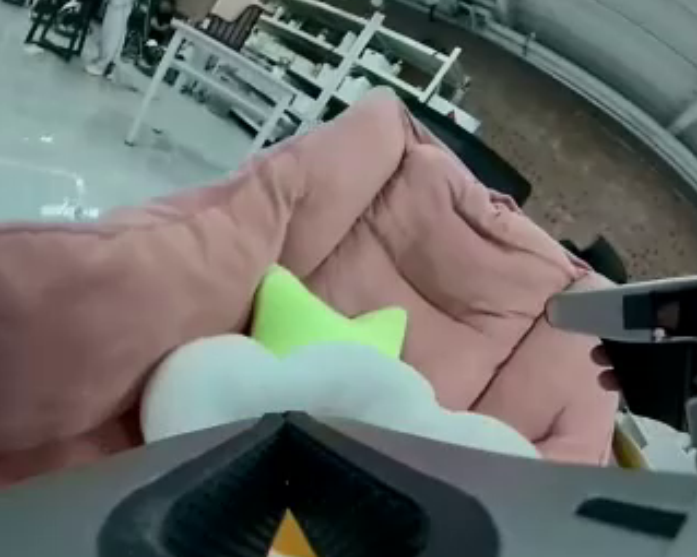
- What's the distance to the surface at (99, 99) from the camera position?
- 1.77 meters
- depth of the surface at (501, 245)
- 0.54 meters
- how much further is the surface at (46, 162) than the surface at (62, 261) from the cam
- 0.82 meters
